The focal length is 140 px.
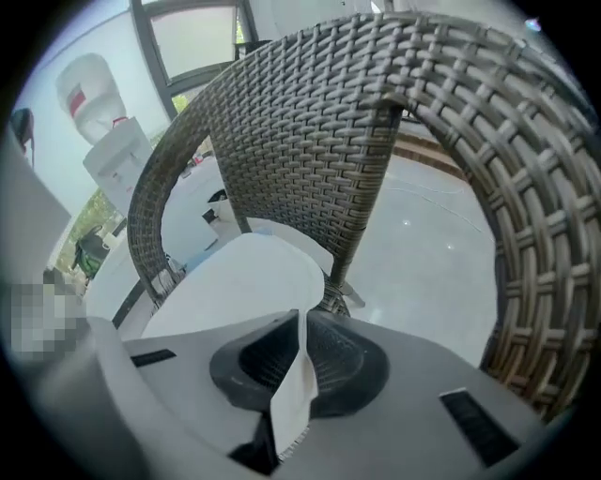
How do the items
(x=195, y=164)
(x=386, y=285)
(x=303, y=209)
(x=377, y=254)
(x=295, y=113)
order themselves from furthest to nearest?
(x=195, y=164) > (x=377, y=254) > (x=386, y=285) > (x=303, y=209) > (x=295, y=113)

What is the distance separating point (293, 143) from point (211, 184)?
1042 millimetres

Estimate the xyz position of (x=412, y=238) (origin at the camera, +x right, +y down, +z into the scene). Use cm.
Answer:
(58.7, -1.5, 65.3)

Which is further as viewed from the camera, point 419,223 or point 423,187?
point 423,187

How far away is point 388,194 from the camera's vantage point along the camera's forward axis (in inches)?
34.67

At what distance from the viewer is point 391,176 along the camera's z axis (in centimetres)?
101.2

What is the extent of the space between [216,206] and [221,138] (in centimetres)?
80.4

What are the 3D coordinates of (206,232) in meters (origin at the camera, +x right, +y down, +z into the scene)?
(-0.609, -0.058, 0.785)

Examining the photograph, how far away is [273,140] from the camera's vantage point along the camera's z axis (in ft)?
0.487

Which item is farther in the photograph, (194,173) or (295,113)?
(194,173)

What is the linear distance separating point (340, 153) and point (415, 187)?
1.183 metres

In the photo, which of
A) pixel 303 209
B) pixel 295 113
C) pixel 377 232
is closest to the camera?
pixel 295 113

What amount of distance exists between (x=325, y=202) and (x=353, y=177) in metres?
0.044

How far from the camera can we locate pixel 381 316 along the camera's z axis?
48.0 cm

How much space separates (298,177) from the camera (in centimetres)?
15.9

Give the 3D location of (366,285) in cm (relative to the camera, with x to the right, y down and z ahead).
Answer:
(27.2, 19.1, 56.7)

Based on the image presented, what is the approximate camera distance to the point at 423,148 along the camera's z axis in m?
1.142

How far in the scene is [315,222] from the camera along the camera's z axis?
0.184 meters

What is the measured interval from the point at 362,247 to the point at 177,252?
1043 millimetres

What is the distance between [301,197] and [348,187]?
0.061 metres

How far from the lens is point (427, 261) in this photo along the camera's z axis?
0.566m

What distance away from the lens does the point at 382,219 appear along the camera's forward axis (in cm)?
75.8

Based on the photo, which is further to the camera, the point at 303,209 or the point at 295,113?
the point at 303,209
